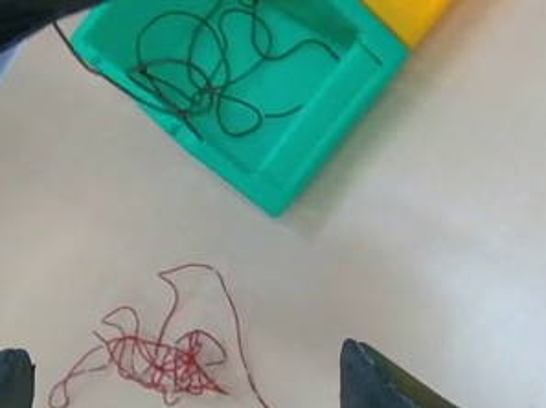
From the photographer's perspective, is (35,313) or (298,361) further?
(35,313)

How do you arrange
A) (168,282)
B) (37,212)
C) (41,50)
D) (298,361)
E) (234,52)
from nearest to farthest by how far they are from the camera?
(298,361)
(168,282)
(234,52)
(37,212)
(41,50)

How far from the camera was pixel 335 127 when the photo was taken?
416 mm

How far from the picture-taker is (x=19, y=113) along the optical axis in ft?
1.974

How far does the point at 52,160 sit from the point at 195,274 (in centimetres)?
17.6

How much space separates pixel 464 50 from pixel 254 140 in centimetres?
13.5

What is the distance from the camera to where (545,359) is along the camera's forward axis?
35.7cm

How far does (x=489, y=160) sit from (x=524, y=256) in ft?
0.187

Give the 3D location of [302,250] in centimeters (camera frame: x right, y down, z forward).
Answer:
(1.7, 2.9, 43.7)

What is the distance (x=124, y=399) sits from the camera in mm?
460

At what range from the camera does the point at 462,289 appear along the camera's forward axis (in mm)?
386

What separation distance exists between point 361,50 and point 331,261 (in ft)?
0.390

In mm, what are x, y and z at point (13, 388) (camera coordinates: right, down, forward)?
(-48, 34, 128)

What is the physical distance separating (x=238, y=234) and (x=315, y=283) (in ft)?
0.213

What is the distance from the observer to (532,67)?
41.1 centimetres

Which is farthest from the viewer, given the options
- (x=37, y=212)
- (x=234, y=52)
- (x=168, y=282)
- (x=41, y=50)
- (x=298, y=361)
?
(x=41, y=50)

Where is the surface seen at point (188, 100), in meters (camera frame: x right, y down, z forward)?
(-0.059, -0.071, 0.506)

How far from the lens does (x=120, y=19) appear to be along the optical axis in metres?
0.478

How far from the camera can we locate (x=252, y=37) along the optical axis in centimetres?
49.7

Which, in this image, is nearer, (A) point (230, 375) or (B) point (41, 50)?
(A) point (230, 375)

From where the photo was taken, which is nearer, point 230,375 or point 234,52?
point 230,375

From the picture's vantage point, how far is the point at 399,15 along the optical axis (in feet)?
1.339

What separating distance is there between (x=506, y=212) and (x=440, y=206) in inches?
1.37
